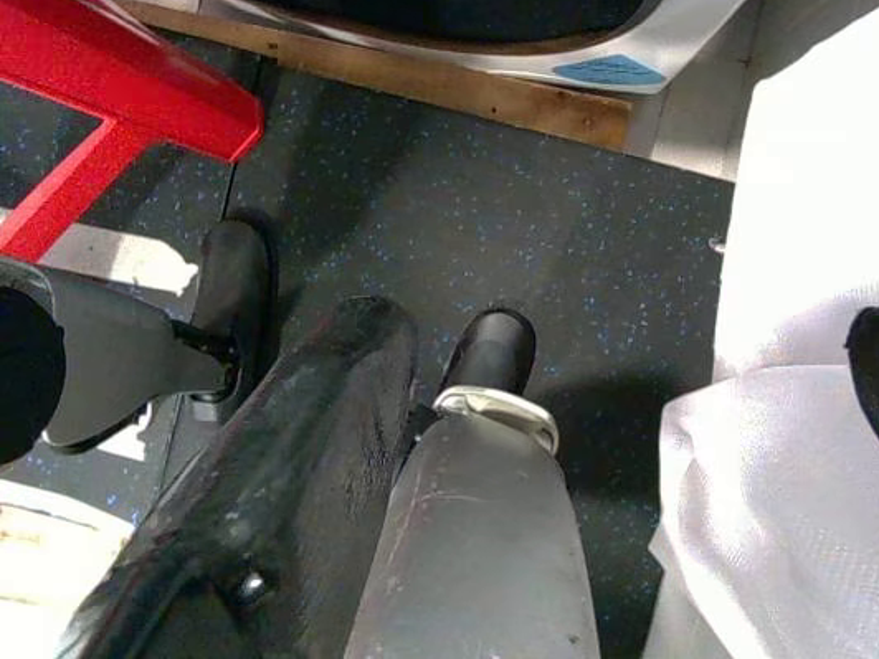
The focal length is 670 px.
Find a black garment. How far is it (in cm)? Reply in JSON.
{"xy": [30, 337], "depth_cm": 29.8}
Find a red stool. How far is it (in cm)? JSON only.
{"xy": [71, 48], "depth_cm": 42.4}
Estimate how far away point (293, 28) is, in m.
0.684
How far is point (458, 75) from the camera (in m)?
0.686
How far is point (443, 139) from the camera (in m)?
0.624
